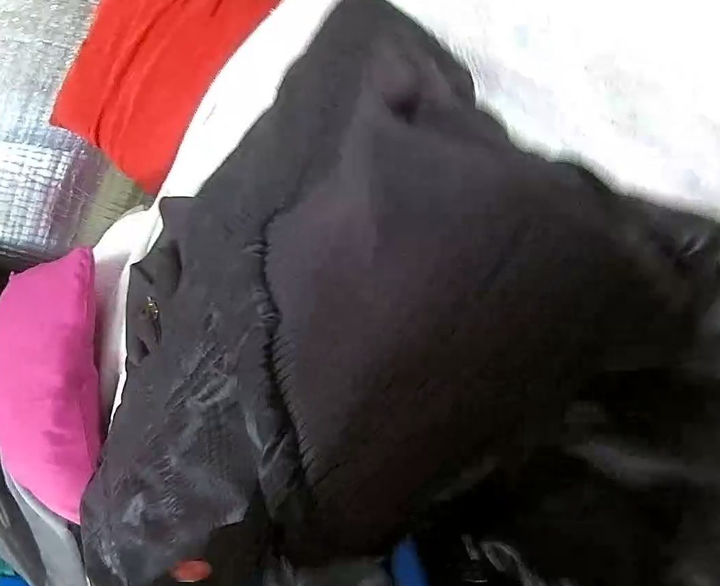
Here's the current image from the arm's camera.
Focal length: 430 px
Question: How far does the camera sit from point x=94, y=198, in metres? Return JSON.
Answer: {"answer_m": 0.823}

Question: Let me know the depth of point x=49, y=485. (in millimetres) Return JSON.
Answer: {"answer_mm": 410}

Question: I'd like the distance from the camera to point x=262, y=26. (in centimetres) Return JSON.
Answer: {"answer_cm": 43.7}

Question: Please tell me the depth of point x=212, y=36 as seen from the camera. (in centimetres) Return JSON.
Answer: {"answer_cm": 51.5}

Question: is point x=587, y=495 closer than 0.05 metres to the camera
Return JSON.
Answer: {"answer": false}

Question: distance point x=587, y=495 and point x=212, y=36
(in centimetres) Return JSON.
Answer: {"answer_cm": 66.5}

